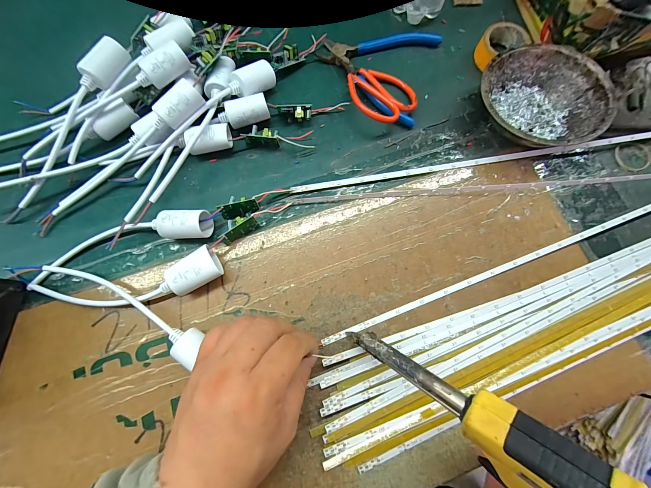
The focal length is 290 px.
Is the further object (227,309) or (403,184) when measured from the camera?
(403,184)

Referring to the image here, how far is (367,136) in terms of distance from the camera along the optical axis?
322 mm

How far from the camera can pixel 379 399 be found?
24.2cm

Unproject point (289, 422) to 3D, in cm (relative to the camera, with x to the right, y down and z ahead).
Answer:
(-2.5, 12.4, 19.8)

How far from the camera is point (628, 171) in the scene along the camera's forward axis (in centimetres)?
31.5

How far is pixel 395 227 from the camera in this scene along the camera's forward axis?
0.291 meters

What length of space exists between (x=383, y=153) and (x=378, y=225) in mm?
87

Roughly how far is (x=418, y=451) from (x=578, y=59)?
16.64 inches

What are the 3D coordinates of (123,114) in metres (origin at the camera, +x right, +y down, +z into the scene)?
(-0.214, -0.137, 0.301)

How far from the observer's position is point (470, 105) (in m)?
0.334

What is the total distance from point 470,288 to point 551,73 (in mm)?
266

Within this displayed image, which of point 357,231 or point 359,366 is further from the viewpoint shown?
point 357,231

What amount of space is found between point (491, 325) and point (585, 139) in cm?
19.7

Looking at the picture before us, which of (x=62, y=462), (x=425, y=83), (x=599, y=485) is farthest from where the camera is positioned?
(x=425, y=83)

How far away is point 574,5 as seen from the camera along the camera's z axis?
30.3 cm

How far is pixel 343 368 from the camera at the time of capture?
25.6 centimetres

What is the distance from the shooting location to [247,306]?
10.62 inches

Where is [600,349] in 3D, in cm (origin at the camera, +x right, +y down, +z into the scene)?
(25.1, 9.7, 26.0)

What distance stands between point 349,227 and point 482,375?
178 mm

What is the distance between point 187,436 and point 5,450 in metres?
0.201

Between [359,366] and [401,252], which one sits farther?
[401,252]

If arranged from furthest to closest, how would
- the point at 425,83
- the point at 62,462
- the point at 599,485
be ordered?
the point at 425,83, the point at 62,462, the point at 599,485

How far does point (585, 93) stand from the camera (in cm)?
30.8
